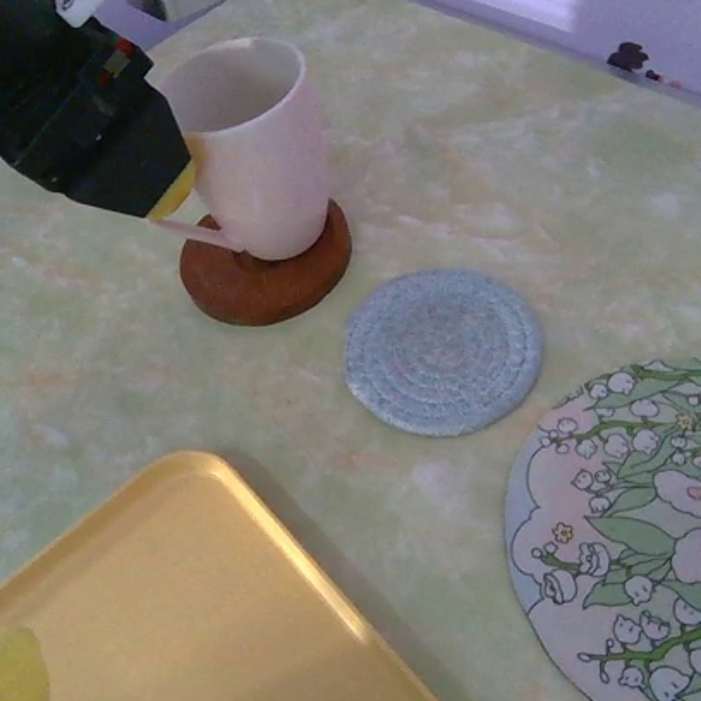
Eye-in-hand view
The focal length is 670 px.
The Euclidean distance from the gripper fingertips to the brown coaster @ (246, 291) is 32.7 centimeters.
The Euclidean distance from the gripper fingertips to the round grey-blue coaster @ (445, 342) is 27.6 centimeters.
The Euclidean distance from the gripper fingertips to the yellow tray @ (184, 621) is 23.8 centimeters.
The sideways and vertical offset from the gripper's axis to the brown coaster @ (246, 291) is 7.2 centimeters to the left and 4.0 centimeters down.
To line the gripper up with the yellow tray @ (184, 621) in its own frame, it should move 8.4 centimeters to the left and 15.1 centimeters down.
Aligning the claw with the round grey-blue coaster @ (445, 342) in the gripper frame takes 4.2 centimeters to the right and 5.5 centimeters down.
